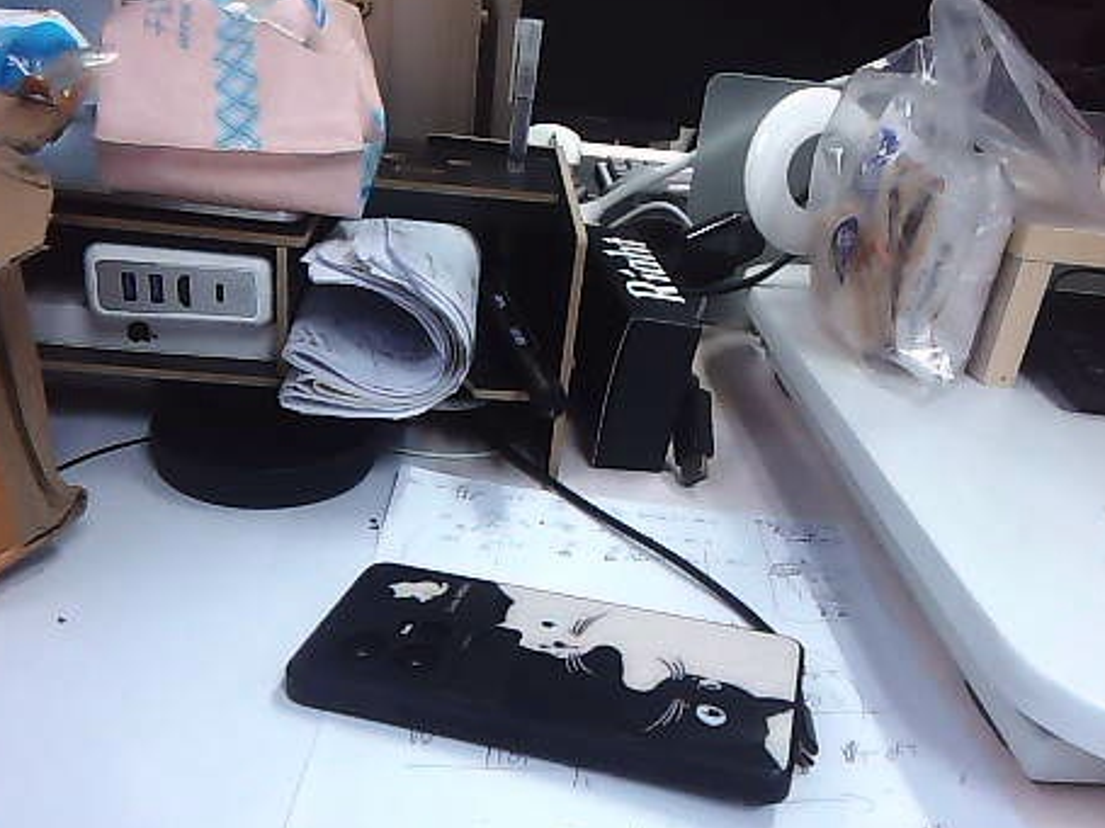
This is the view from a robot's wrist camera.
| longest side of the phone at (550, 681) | 17 cm. |
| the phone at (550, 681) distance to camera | 37 cm. |
